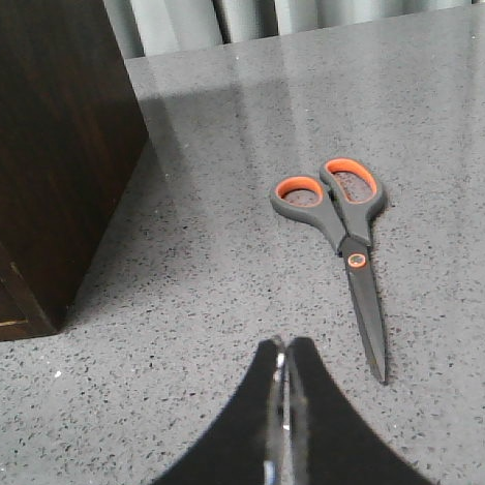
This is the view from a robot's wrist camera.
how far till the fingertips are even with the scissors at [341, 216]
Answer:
23.4 centimeters
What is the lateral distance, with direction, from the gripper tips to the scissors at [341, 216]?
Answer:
4.2 centimeters right
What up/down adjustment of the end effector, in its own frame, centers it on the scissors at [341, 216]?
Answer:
3.9 centimeters down
